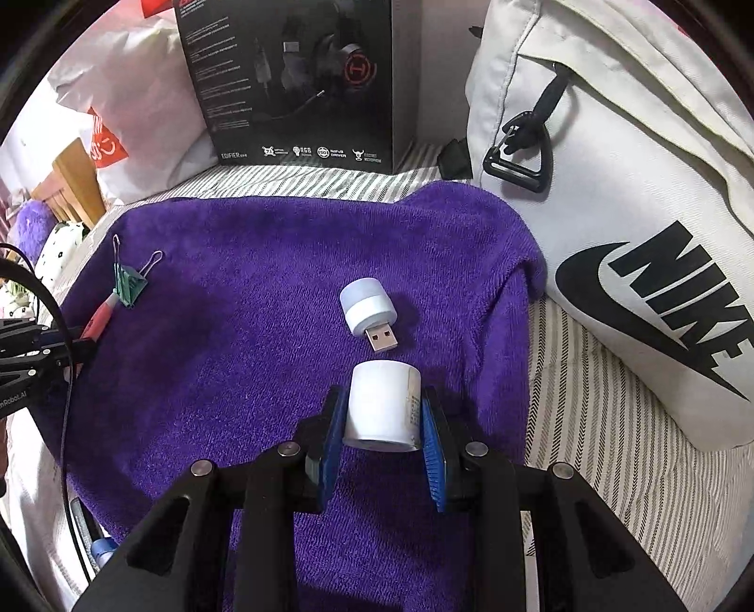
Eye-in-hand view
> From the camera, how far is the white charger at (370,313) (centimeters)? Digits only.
12.7
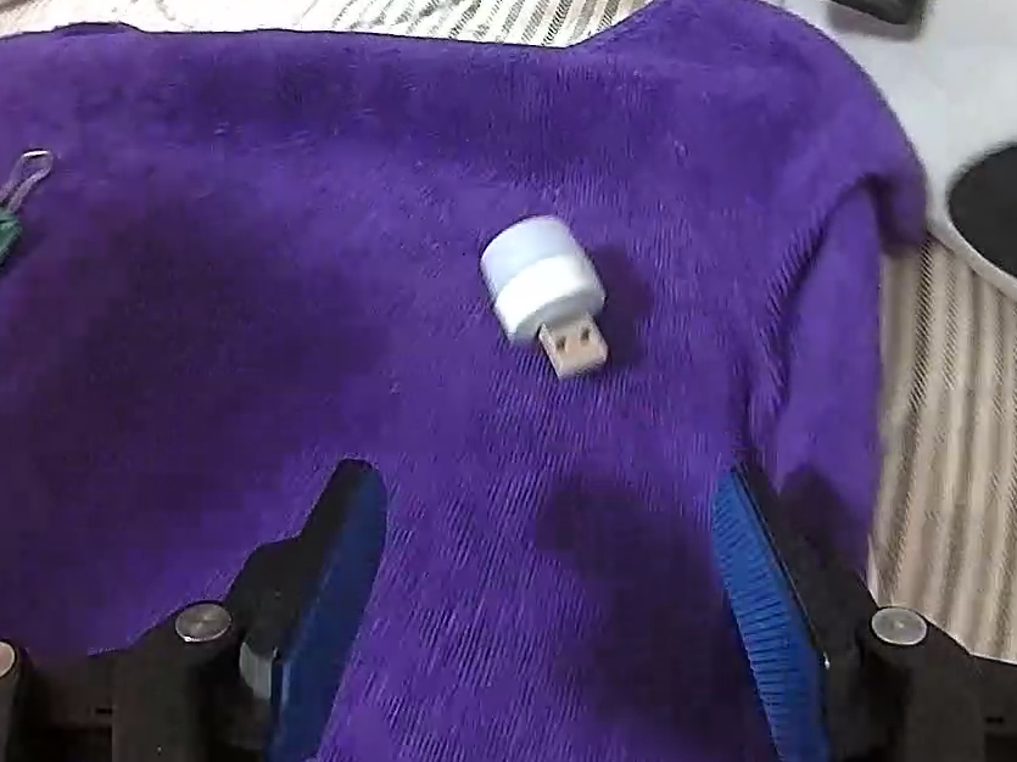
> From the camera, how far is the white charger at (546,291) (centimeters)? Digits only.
16.0
